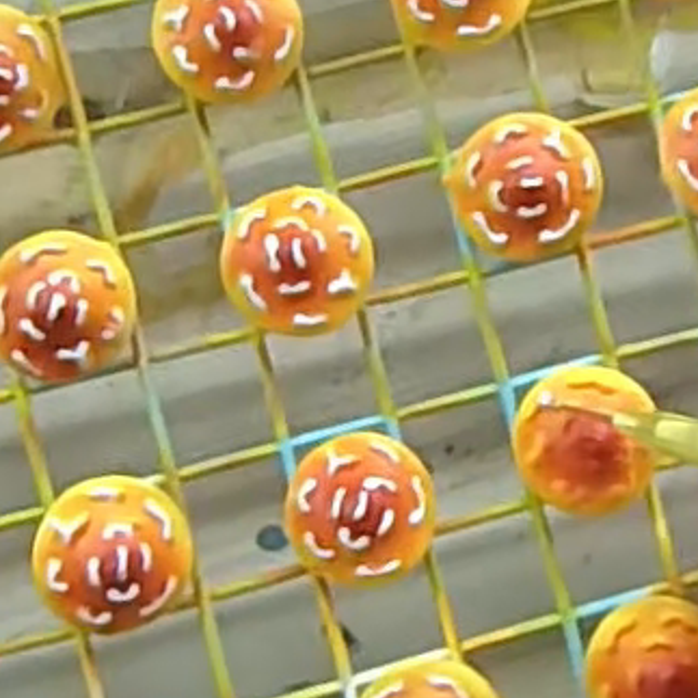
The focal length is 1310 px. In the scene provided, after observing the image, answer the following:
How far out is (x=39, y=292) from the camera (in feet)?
0.556

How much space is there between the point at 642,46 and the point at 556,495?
83mm

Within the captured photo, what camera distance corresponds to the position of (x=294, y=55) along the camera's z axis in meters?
0.176

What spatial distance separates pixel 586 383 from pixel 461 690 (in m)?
0.044

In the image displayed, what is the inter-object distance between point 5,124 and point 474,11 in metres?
0.065

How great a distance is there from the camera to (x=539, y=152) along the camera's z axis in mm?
177

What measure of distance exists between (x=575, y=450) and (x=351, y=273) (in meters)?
0.038

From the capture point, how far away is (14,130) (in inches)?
6.85

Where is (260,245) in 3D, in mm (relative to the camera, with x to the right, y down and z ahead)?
(-12, -14, 174)

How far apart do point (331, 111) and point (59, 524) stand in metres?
0.082

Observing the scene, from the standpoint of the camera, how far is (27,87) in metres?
0.172

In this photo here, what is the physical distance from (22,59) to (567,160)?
7.5 centimetres

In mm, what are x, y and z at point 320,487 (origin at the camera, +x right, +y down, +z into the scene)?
(-4, 18, 176)

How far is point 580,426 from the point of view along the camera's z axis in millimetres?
177

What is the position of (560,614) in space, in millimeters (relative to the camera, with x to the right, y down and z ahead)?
(29, 36, 184)

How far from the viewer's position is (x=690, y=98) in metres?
0.182

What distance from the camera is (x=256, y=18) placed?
172mm

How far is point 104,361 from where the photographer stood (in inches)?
6.93
